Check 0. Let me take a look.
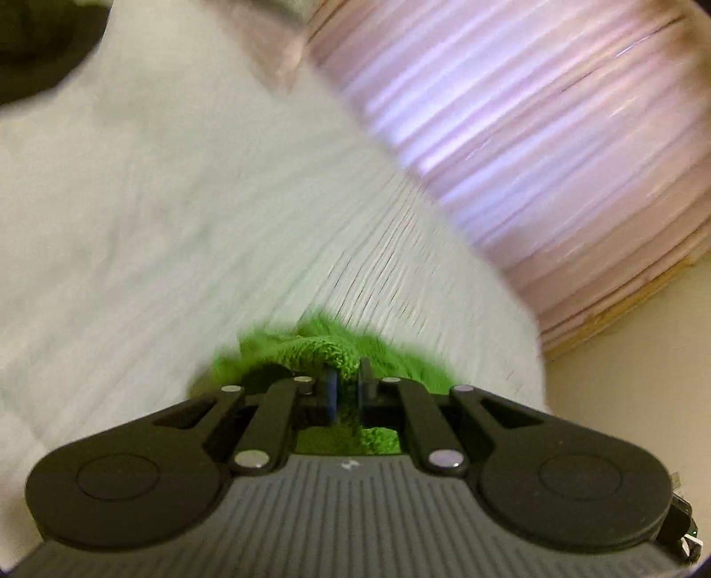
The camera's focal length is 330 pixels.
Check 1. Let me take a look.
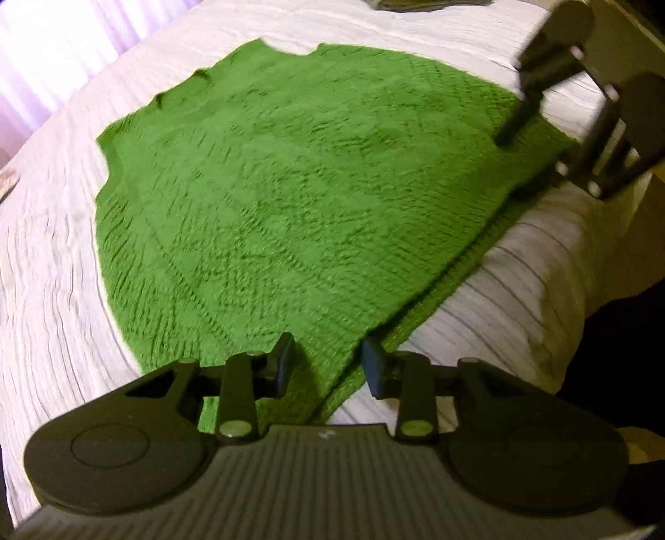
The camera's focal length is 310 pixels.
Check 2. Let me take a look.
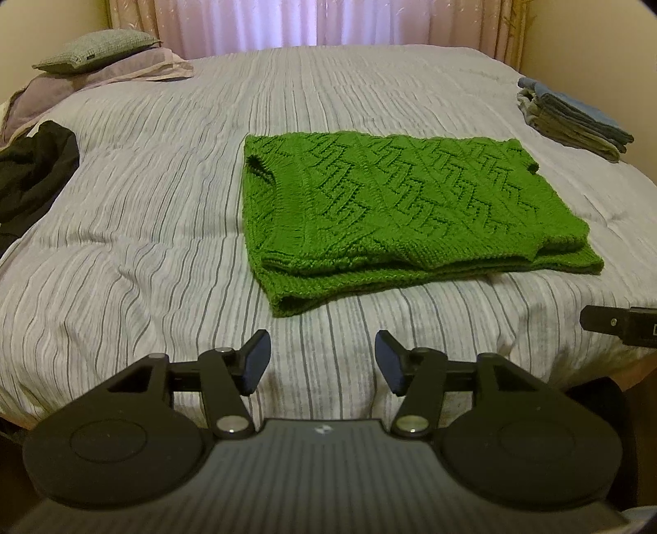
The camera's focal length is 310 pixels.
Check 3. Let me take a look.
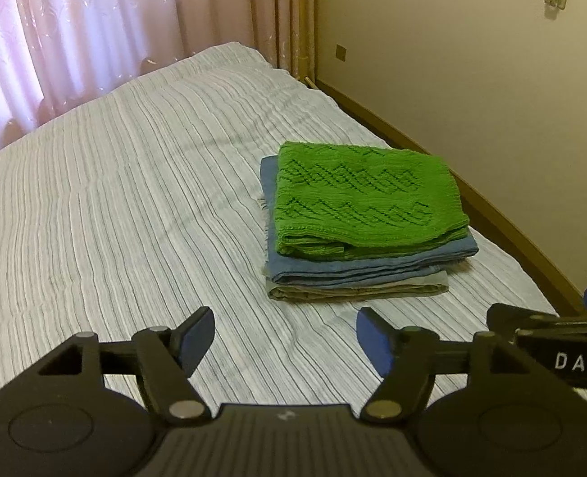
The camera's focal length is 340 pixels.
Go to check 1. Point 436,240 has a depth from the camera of 0.16 metres.
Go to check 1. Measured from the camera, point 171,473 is 0.04 metres away.
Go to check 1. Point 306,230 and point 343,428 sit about 0.14 metres from each other.
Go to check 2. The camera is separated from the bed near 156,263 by 0.26 metres.
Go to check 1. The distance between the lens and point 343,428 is 0.06 metres.
